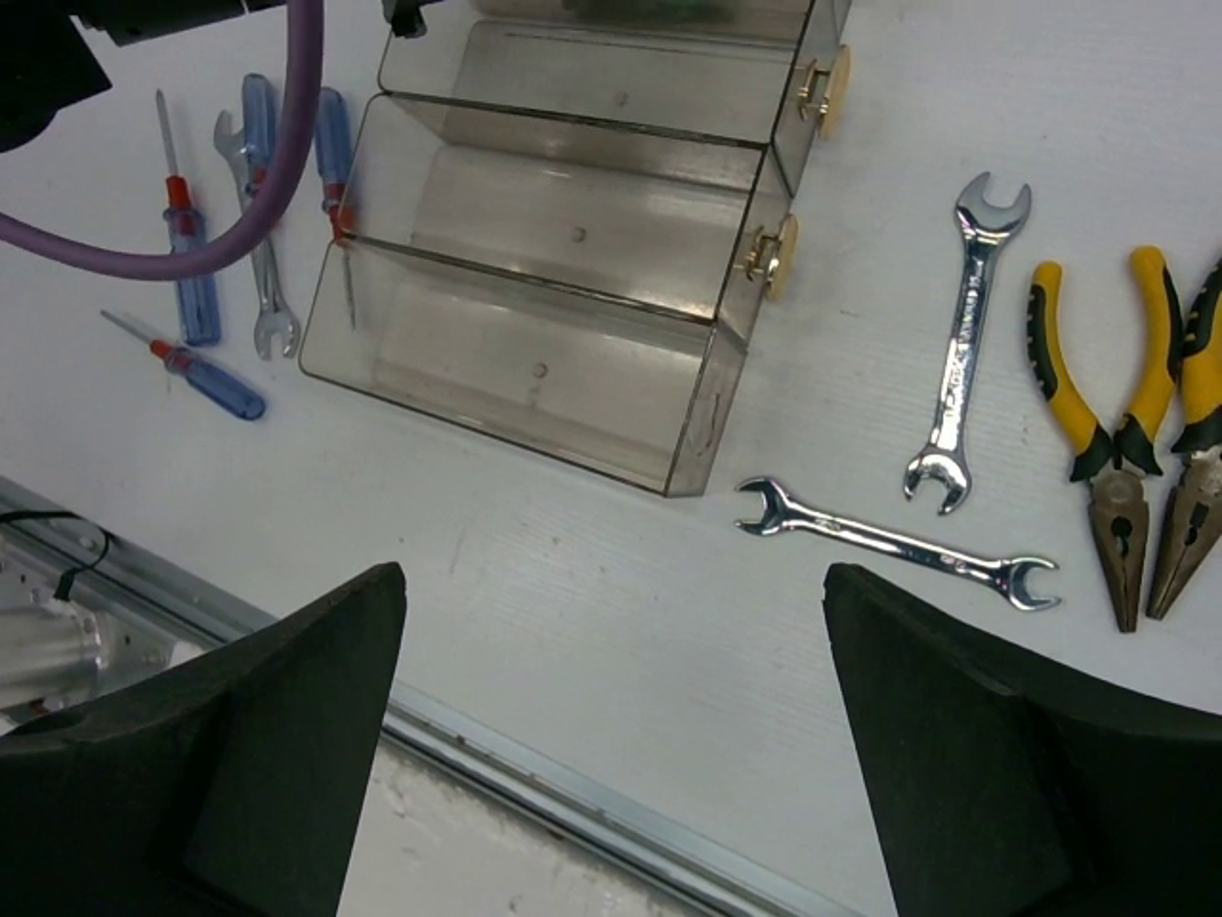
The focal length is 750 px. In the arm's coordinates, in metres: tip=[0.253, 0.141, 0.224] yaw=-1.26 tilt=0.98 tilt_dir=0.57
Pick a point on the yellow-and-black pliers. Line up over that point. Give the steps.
Yellow-and-black pliers: at (1114, 463)
Going straight down, the gripper lands at: (788, 548)
Gap right in the image ≈ 0.138 m
Gap up in the image ≈ 0.035 m
Image right, in the arm's axes = (cos(yaw), sin(yaw)) = (cos(-1.26), sin(-1.26)) = (0.306, -0.952)
Image up, in the arm's axes = (-sin(yaw), cos(yaw)) = (0.952, 0.306)
Move = gap right × image right + gap up × image up = 0.138 × (0.306, -0.952) + 0.035 × (0.952, 0.306) = (0.076, -0.121) m
Goal = tip + move = (0.253, 0.141) + (0.076, -0.121) = (0.329, 0.020) m
Distance to move = √(0.076² + (-0.121)²) = 0.143 m
Lined up already (within 0.02 m)? 0.143 ≥ 0.02, so no
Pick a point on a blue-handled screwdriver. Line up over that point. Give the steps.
Blue-handled screwdriver: at (205, 377)
Going straight down, the gripper lands at: (788, 548)
Gap right in the image ≈ -0.373 m
Gap up in the image ≈ 0.113 m
Image right, in the arm's axes = (cos(yaw), sin(yaw)) = (cos(-1.26), sin(-1.26)) = (0.306, -0.952)
Image up, in the arm's axes = (-sin(yaw), cos(yaw)) = (0.952, 0.306)
Move = gap right × image right + gap up × image up = -0.373 × (0.306, -0.952) + 0.113 × (0.952, 0.306) = (-0.007, 0.390) m
Goal = tip + move = (0.253, 0.141) + (-0.007, 0.390) = (0.246, 0.531) m
Distance to move = √((-0.007)² + 0.390²) = 0.390 m
Lined up already (within 0.02 m)? 0.390 ≥ 0.02, so no
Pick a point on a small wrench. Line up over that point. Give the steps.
Small wrench: at (277, 319)
Going straight down, the gripper lands at: (788, 548)
Gap right in the image ≈ -0.324 m
Gap up in the image ≈ 0.149 m
Image right, in the arm's axes = (cos(yaw), sin(yaw)) = (cos(-1.26), sin(-1.26)) = (0.306, -0.952)
Image up, in the arm's axes = (-sin(yaw), cos(yaw)) = (0.952, 0.306)
Move = gap right × image right + gap up × image up = -0.324 × (0.306, -0.952) + 0.149 × (0.952, 0.306) = (0.043, 0.354) m
Goal = tip + move = (0.253, 0.141) + (0.043, 0.354) = (0.296, 0.495) m
Distance to move = √(0.043² + 0.354²) = 0.357 m
Lined up already (within 0.02 m)? 0.357 ≥ 0.02, so no
